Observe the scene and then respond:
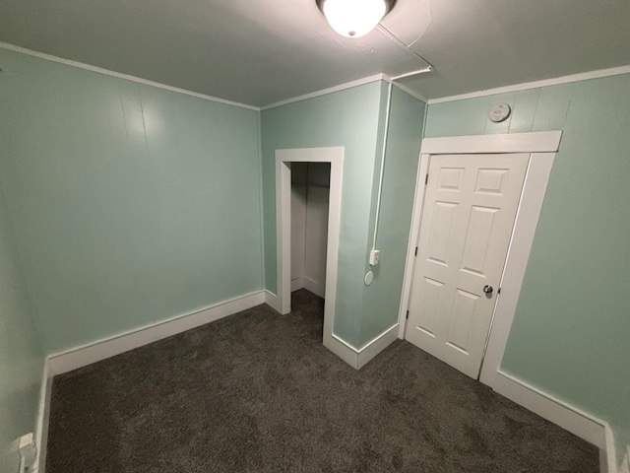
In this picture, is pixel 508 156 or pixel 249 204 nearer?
pixel 508 156

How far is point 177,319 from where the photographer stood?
2430 millimetres

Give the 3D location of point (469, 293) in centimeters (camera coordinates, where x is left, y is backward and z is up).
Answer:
(-132, -201, -48)

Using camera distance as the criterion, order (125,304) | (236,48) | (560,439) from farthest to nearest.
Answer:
(125,304)
(560,439)
(236,48)

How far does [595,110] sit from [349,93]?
1476 millimetres

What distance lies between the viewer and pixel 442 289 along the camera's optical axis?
85.4 inches

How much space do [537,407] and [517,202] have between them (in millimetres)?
1514

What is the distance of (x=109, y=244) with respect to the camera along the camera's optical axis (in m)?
1.96

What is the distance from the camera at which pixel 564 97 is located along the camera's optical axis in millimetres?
1463

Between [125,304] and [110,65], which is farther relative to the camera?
[125,304]

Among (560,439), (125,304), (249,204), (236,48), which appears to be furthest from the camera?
(249,204)

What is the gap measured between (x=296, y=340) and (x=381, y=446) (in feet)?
3.79

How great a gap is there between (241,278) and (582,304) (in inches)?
117

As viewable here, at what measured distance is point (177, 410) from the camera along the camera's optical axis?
1.67 meters

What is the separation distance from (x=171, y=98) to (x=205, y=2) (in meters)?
1.36

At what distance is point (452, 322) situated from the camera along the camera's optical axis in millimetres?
2133

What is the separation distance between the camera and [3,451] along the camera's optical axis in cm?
94

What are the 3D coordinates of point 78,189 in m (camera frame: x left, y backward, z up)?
(1.78, -1.77, 0.35)

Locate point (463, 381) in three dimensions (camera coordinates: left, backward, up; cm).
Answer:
(-126, -201, -124)

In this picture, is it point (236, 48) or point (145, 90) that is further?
point (145, 90)

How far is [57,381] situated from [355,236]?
260 centimetres

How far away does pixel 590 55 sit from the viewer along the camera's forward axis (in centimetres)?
120

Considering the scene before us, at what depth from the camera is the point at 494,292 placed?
1864 millimetres
